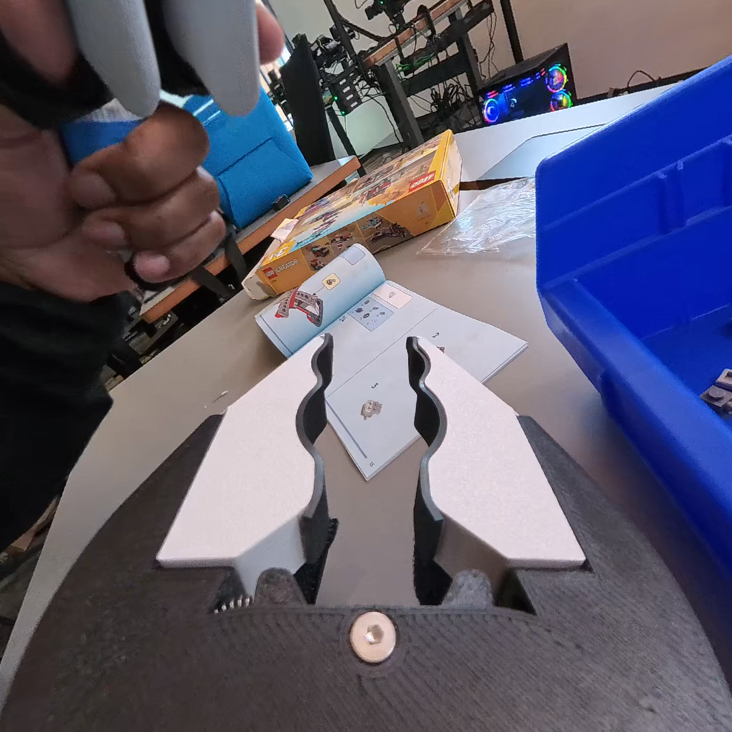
Distance of the blue bin seen at (678, 225) relative to the open instruction booklet seen at (384, 366)?
1: 13.0 centimeters 2: 18.5 centimeters 3: 26.5 centimeters 4: 37.9 centimeters
Answer: 2
Distance of the yellow lego box seen at (363, 215) relative to pixel (395, 63)?
1: 258.9 centimeters 2: 363.2 centimeters 3: 509.6 centimeters 4: 184.6 centimeters
Answer: 1
Distance of pixel (465, 423) relative to pixel (150, 370)?
1: 33.3 centimeters 2: 62.1 centimeters
Answer: 2
Distance of pixel (700, 440) relative to pixel (687, 32)?
1: 151.3 centimeters 2: 293.1 centimeters 3: 78.1 centimeters
Answer: 2
Distance of pixel (718, 21) relative to pixel (347, 43)?
1: 336.9 centimeters 2: 602.3 centimeters 3: 188.4 centimeters
Answer: 3
Find the depth of pixel (395, 63).
1: 1021.1 centimeters 2: 240.4 centimeters 3: 495.5 centimeters
Answer: 2
How far is the blue bin seen at (678, 225) from where the picture was taken?
1: 24.4 centimeters 2: 15.9 centimeters 3: 37.5 centimeters
Answer: 2
Along the viewing direction, how far away is the yellow lego box seen at (363, 215)?
1: 25.6 centimeters 2: 44.2 centimeters 3: 14.9 centimeters
Answer: 2
